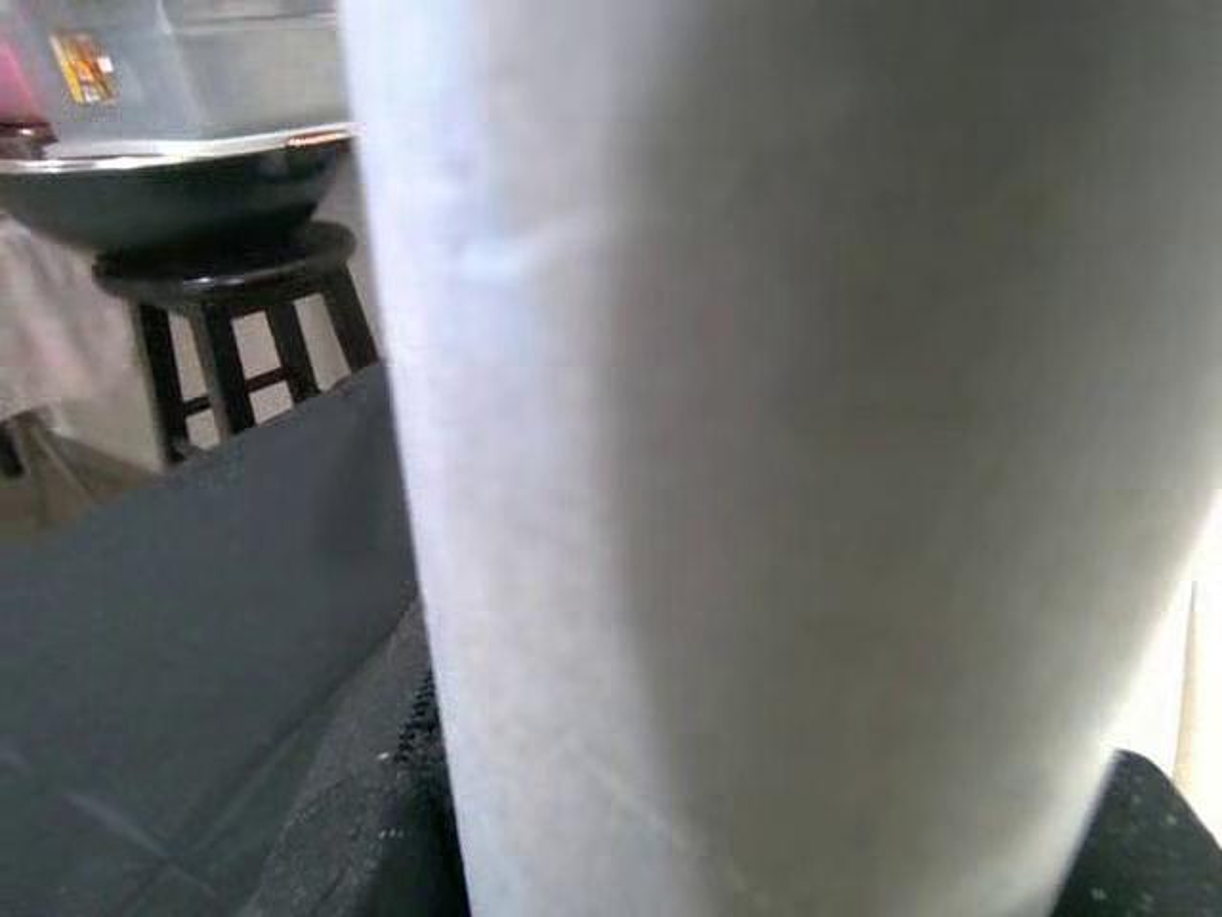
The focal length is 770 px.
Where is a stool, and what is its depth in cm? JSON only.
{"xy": [210, 285], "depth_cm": 79.7}
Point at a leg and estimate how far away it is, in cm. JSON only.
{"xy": [340, 297], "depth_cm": 89.0}
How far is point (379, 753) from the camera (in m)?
0.07
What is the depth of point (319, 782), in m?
0.06
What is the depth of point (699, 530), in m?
0.05
